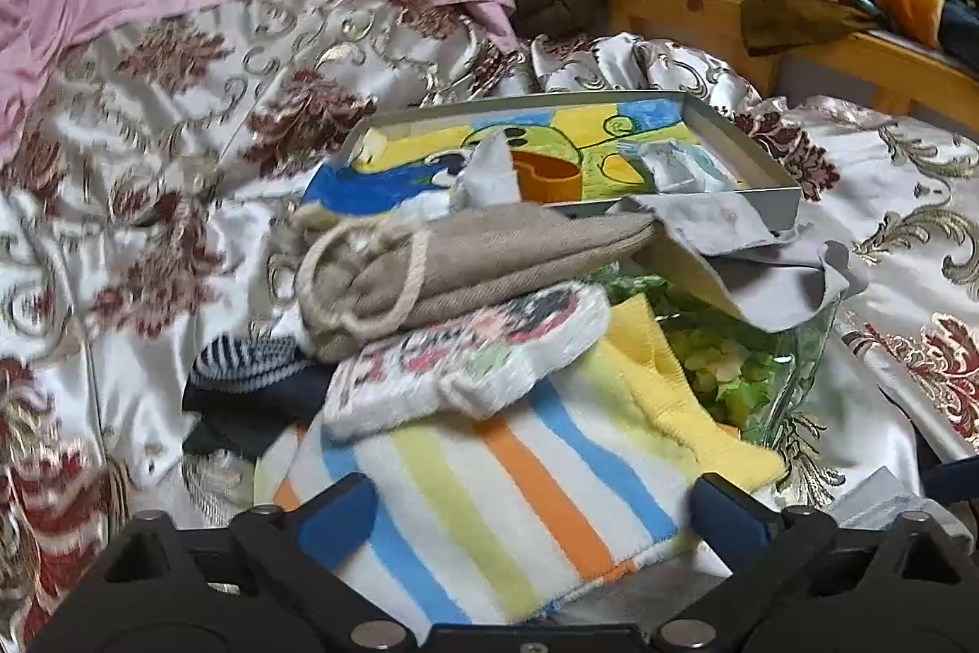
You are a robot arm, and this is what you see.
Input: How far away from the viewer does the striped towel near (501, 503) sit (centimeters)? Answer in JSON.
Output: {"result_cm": 14.8}
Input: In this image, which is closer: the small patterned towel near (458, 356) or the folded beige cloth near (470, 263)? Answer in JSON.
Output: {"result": "small patterned towel"}
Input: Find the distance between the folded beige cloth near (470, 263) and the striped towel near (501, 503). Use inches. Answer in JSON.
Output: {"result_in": 3.3}
